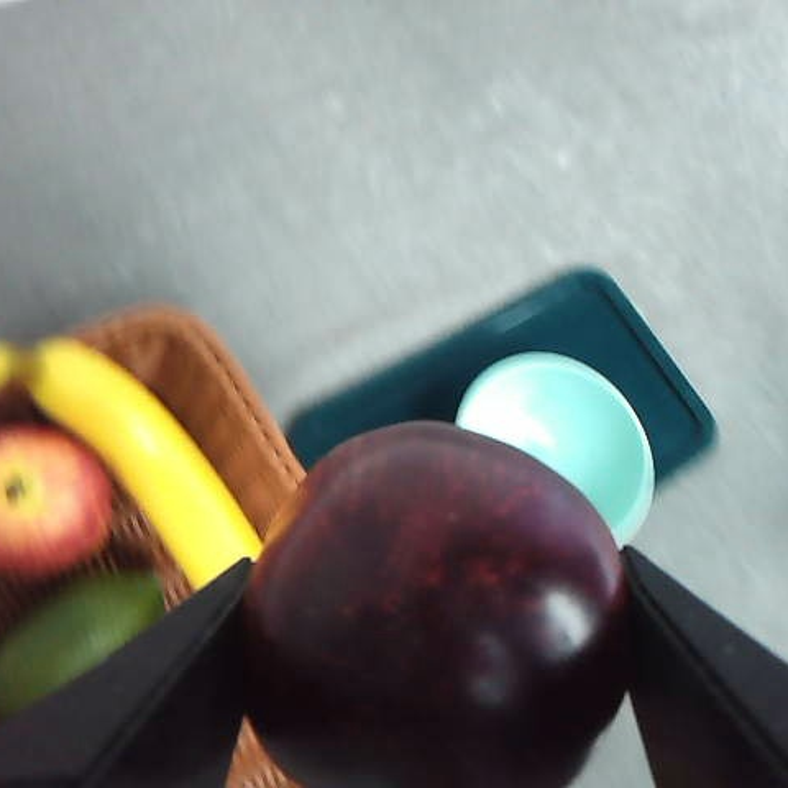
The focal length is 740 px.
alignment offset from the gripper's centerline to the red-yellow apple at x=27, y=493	18.5 centimetres to the left and 8.8 centimetres down.
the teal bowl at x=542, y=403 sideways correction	6.5 centimetres to the right.
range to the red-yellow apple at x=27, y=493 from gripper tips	28.2 centimetres.
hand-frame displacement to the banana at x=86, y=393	17.1 centimetres to the left, 5.4 centimetres down and 23.3 centimetres forward.
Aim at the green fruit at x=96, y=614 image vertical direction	Down.
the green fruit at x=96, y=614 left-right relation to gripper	Left.
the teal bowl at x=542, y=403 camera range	47.5 centimetres.
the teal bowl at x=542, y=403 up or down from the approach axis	Down.
